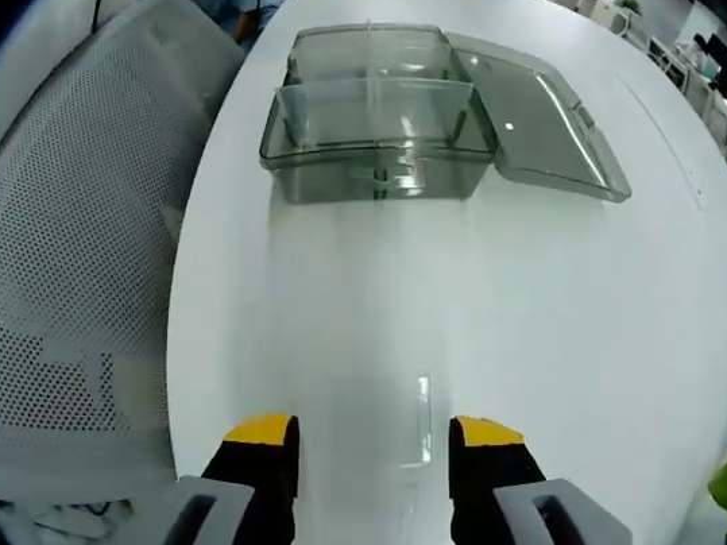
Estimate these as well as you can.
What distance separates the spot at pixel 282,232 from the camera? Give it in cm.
Maybe 15.7 cm.
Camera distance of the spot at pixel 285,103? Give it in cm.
Estimated at 13.9 cm.
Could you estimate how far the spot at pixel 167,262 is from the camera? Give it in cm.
The spot at pixel 167,262 sits about 16.2 cm away.
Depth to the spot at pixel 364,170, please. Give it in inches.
It's about 5.1 in away.
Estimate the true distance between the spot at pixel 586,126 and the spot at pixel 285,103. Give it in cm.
approx 21.9 cm
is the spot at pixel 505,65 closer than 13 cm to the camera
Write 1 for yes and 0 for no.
0
